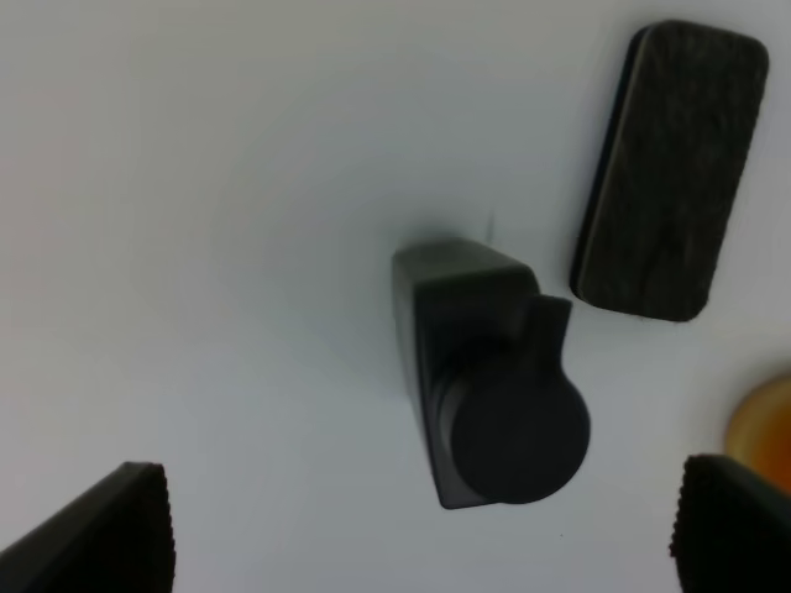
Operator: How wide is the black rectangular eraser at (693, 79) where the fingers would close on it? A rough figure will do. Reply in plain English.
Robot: Roughly 0.05 m.
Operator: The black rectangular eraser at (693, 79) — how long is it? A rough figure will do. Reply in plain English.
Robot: Looks like 0.11 m.
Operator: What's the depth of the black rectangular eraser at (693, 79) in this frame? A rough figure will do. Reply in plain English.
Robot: The black rectangular eraser at (693, 79) sits about 0.28 m away.
